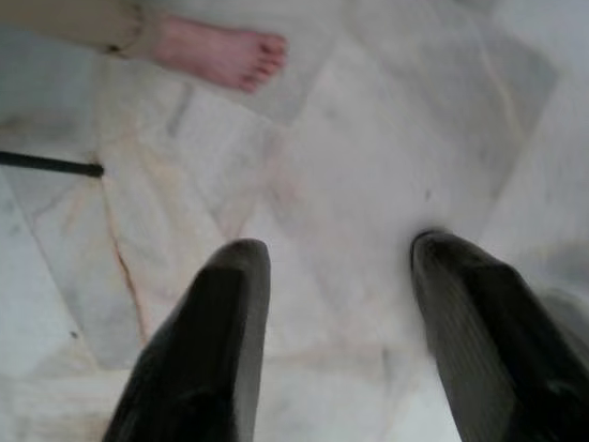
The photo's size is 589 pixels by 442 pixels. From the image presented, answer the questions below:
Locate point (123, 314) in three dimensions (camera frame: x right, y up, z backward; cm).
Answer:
(-29.6, -16.2, -76.2)

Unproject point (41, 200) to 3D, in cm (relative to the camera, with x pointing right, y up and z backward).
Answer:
(-47.5, 3.8, -82.6)

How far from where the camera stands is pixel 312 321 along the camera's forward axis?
2.193 feet

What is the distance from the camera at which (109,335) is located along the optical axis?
770 mm

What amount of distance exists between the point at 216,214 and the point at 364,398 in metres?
0.368

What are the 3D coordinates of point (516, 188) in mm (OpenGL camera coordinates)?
(316, 46, -602)

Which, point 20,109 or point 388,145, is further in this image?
point 20,109

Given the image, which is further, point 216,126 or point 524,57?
point 216,126

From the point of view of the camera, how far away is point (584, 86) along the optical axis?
587 millimetres

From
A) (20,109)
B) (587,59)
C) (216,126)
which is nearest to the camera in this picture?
(587,59)

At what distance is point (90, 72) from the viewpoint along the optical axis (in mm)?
822

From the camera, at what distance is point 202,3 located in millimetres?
748

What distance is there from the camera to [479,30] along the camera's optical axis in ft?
2.044

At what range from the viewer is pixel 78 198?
800 millimetres

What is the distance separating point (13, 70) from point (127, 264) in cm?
48.9

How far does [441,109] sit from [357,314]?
330 mm

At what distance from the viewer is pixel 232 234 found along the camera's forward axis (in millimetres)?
708

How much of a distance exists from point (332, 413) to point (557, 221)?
1.414ft

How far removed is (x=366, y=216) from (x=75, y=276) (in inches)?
20.97

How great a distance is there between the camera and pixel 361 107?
0.662m

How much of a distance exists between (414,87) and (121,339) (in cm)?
64.2

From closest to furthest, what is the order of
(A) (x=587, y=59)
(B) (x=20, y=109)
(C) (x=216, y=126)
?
1. (A) (x=587, y=59)
2. (C) (x=216, y=126)
3. (B) (x=20, y=109)

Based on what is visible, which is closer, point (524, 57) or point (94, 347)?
point (524, 57)
